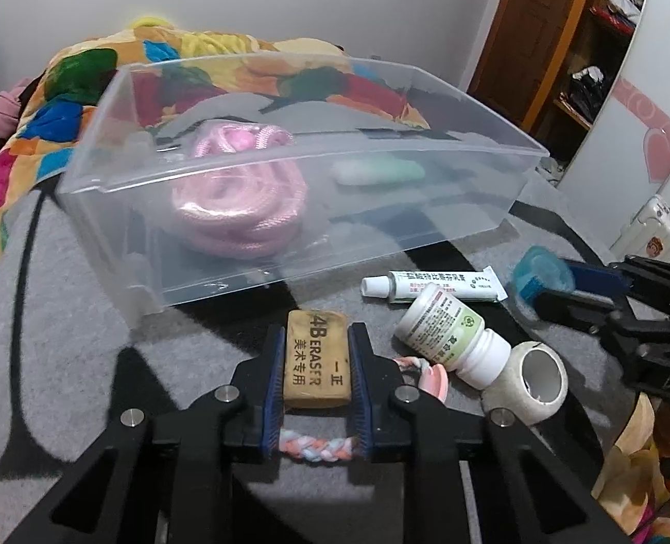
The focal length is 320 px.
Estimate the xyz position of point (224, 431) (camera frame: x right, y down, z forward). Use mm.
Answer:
(-27, 40, 68)

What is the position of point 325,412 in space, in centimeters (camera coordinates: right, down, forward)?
(-0.3, 5.5, 11.6)

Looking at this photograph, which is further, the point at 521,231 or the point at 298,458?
the point at 521,231

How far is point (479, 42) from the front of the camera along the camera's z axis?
1.71m

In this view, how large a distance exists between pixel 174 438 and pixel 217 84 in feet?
0.72

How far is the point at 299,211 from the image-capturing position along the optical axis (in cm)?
11.8

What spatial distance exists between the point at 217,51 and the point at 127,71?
24.00 inches

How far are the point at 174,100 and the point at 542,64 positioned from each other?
86.16 inches

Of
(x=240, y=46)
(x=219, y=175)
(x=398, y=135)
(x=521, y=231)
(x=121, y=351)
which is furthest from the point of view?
(x=240, y=46)

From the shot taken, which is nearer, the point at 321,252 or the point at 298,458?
the point at 298,458

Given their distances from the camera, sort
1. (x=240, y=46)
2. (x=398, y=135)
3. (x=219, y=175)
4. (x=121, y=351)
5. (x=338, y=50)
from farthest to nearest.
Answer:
(x=338, y=50) > (x=240, y=46) > (x=398, y=135) > (x=121, y=351) > (x=219, y=175)

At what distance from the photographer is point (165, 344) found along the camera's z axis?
11.9cm

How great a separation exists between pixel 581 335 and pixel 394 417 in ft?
0.58

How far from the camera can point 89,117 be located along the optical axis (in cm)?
37.9

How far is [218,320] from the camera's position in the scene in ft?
0.43

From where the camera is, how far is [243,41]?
606 millimetres

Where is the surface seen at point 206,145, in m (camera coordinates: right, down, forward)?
(-0.080, -0.078, 0.175)

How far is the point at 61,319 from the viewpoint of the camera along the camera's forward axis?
10.8cm

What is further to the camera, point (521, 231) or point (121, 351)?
point (521, 231)

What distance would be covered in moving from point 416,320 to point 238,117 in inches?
7.82

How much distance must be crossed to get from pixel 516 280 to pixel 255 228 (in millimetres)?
144

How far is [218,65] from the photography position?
0.580 ft

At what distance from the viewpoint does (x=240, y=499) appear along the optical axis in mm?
87
